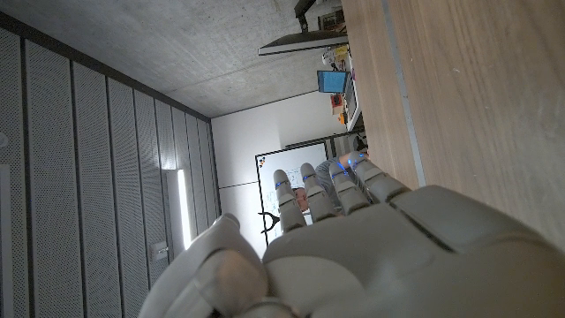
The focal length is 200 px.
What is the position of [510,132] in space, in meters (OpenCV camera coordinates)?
(0.148, -0.021, 0.127)

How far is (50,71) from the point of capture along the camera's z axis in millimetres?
1100

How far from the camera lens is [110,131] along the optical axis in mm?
1365

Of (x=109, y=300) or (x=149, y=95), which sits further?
(x=149, y=95)

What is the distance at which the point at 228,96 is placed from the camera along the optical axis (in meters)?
2.129

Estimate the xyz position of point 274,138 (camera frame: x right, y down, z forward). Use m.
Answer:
(-0.116, -0.349, 2.428)

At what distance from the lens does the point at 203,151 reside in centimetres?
235.1

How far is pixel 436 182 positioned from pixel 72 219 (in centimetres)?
164.1

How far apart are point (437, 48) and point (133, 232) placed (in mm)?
1827

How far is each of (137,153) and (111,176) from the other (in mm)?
260

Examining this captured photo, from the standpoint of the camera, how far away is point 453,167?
19.1cm

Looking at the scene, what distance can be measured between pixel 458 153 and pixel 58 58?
185.3 cm

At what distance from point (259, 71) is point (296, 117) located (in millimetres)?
762

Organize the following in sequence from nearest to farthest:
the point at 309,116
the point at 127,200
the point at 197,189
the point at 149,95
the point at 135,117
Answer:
the point at 127,200
the point at 135,117
the point at 149,95
the point at 197,189
the point at 309,116

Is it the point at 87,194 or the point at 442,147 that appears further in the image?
the point at 87,194

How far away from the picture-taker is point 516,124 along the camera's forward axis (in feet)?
0.404

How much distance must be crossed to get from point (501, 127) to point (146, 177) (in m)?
1.923

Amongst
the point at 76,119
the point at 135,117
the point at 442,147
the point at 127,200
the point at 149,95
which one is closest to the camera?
the point at 442,147

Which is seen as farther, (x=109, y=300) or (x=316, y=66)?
(x=316, y=66)

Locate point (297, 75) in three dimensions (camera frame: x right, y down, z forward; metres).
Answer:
(0.136, -0.859, 1.961)

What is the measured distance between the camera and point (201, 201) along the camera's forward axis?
219.2cm

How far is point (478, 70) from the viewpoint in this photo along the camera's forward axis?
14.5cm

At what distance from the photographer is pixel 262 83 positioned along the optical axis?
1.979 meters
